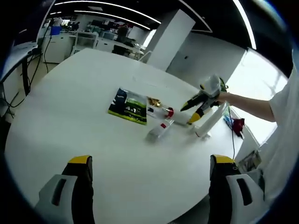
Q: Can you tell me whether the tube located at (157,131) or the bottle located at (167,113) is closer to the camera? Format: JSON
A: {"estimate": "tube"}
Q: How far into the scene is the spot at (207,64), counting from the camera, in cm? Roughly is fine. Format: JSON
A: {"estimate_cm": 235}
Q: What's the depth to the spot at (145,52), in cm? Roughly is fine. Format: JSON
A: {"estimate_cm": 272}
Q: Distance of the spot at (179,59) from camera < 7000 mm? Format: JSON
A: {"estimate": true}
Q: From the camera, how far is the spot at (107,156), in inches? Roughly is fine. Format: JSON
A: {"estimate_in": 6}
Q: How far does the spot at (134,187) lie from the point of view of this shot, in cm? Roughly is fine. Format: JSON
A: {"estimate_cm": 14}
